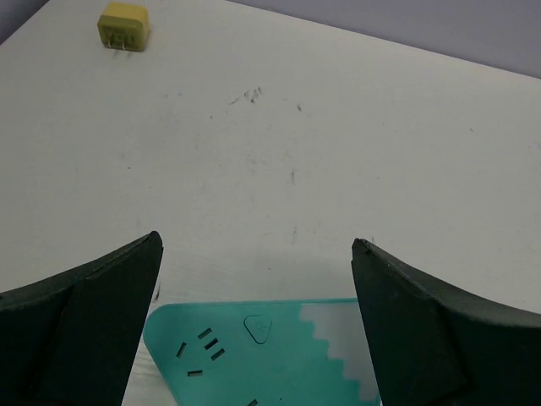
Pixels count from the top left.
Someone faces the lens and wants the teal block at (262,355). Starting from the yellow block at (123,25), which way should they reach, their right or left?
Left

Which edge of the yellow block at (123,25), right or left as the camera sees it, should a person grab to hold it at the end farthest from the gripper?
Left

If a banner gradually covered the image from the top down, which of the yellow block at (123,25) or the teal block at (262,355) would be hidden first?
The yellow block

